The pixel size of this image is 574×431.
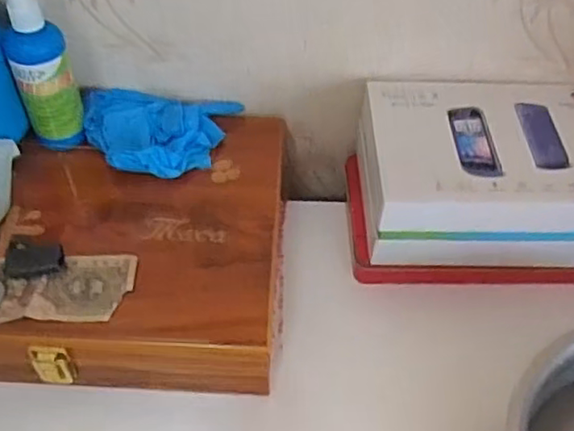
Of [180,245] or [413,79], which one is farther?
[413,79]

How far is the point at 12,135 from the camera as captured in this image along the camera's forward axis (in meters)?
0.472

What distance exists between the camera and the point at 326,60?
488 mm

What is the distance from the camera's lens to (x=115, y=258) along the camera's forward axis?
16.50 inches

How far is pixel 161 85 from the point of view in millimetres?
503

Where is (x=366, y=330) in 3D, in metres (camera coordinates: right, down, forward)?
(0.061, 0.089, 0.484)

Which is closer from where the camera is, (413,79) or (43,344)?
(43,344)

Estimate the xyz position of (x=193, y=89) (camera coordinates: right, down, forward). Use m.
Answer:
(-0.077, -0.103, 0.510)

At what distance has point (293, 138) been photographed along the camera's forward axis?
1.808ft

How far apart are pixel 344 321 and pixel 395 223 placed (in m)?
0.100

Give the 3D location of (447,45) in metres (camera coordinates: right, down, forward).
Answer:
(0.122, -0.128, 0.474)

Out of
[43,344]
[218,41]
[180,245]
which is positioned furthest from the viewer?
[218,41]

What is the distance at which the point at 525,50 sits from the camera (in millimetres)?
477

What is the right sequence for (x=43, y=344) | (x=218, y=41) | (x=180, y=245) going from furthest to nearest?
(x=218, y=41)
(x=180, y=245)
(x=43, y=344)

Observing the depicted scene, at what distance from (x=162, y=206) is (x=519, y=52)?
0.964ft

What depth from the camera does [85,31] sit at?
46.7 centimetres

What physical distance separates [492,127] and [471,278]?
11.8 cm

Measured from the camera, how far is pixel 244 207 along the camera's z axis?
0.454 meters

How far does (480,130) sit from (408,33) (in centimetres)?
9.0

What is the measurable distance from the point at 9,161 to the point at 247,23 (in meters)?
0.199

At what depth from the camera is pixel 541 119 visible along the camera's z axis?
472 mm

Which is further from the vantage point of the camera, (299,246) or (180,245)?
(299,246)

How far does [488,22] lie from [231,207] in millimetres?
232
